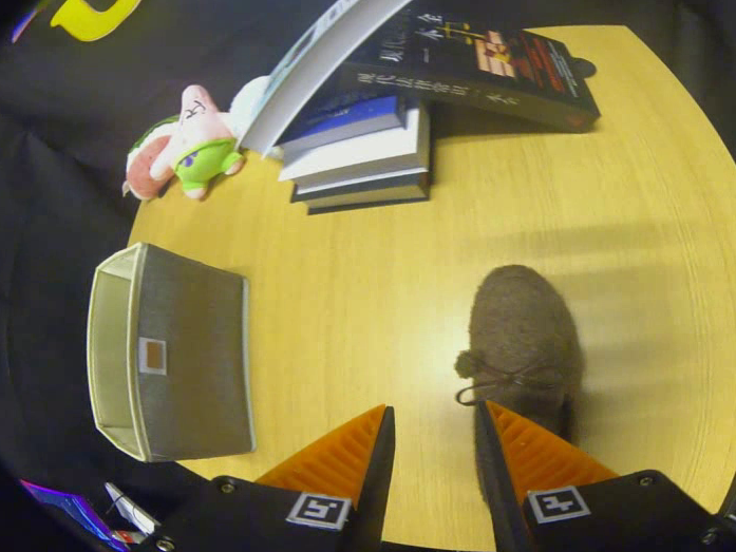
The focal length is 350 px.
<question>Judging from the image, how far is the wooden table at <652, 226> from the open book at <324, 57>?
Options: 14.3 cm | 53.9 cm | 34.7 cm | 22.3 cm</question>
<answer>34.7 cm</answer>
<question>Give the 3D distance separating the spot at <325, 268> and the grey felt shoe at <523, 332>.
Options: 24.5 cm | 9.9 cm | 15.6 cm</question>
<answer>24.5 cm</answer>
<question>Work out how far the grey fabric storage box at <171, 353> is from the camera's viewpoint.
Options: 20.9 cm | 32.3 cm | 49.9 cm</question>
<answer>32.3 cm</answer>
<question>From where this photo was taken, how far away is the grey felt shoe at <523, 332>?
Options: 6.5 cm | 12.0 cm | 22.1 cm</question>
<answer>22.1 cm</answer>
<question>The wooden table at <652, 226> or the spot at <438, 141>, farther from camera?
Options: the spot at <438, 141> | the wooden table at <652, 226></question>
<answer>the spot at <438, 141></answer>
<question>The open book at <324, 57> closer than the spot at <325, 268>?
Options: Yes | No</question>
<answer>Yes</answer>
